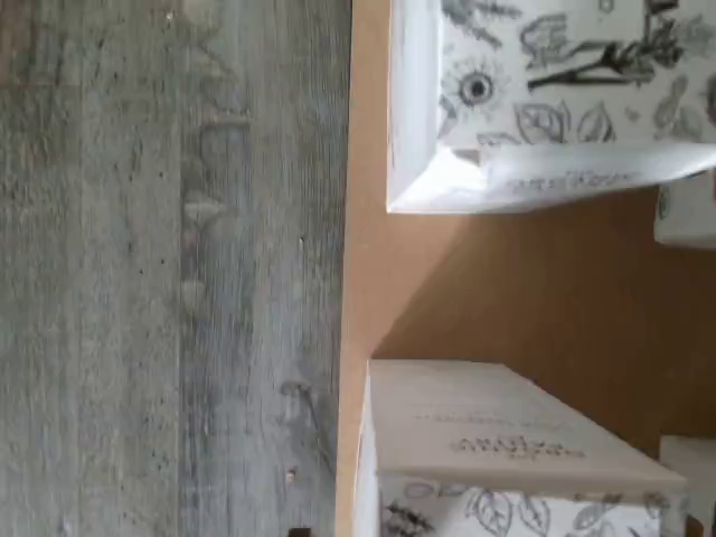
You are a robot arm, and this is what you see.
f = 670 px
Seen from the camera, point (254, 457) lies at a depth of 15.3 in.
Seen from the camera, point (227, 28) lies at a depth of 15.0 in.
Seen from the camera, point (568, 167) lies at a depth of 5.6 in.
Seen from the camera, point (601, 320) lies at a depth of 12.5 in.
